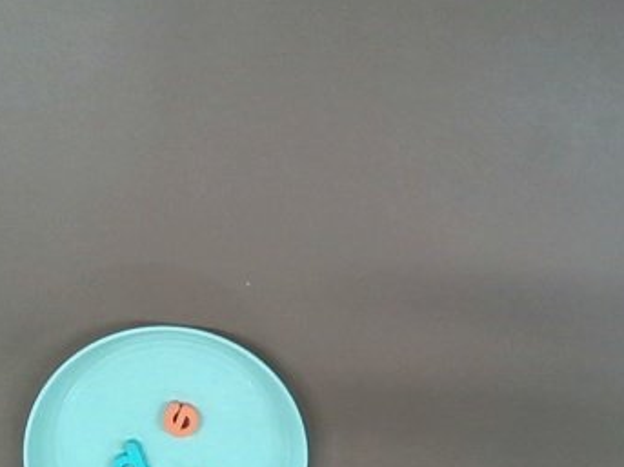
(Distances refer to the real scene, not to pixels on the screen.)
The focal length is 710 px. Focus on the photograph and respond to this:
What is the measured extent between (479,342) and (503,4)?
231 millimetres

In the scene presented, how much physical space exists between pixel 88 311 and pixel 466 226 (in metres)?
0.271

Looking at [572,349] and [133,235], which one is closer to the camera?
[133,235]

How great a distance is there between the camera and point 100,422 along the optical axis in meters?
0.490

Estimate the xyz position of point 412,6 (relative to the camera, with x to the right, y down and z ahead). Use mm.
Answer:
(65, -147, 473)

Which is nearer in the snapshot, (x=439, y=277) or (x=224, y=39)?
(x=224, y=39)

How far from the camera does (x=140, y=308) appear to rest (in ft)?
1.595

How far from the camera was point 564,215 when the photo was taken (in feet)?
1.645

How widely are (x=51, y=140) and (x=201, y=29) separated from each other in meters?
0.122

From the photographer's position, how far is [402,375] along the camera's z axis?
0.509 metres

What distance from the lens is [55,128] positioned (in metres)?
0.464

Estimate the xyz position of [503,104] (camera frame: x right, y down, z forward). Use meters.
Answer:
(0.128, -0.086, 0.487)

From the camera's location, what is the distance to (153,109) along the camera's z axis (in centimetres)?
46.8

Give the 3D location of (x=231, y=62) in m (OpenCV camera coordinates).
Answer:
(-0.053, -0.111, 0.468)

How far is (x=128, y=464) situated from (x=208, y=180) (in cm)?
21.3

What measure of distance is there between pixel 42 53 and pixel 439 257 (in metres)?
0.298

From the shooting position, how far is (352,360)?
0.504 m

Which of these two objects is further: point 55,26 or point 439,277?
point 439,277

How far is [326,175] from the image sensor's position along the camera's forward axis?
48.4 centimetres

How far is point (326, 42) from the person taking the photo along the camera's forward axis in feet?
1.547

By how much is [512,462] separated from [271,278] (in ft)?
0.757
